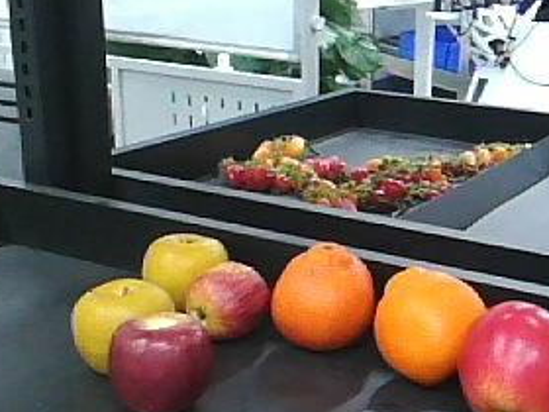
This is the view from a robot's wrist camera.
Input: How far off is the oranges @ column 430, row 322 from whoever took this picture? Roughly is fine. Use a full sentence.
Output: Seen from the camera, the oranges @ column 430, row 322 lies at a depth of 30 in.
Input: Which of the spot at pixel column 253, row 199 or the spot at pixel column 348, row 265 is the shorter distance from the camera? Use a full sentence.
Output: Of the spot at pixel column 253, row 199 and the spot at pixel column 348, row 265, the one in front from the camera's view is the spot at pixel column 348, row 265.
Input: What's the camera depth reading for the spot at pixel column 314, row 289? Roughly is fine. Use a full sentence.
Output: The range from the camera to the spot at pixel column 314, row 289 is 33 in.
Input: How much distance separates the camera from the spot at pixel column 120, row 206? Roughly is fine. Use a full sentence.
Output: The estimated depth of the spot at pixel column 120, row 206 from the camera is 42 in.
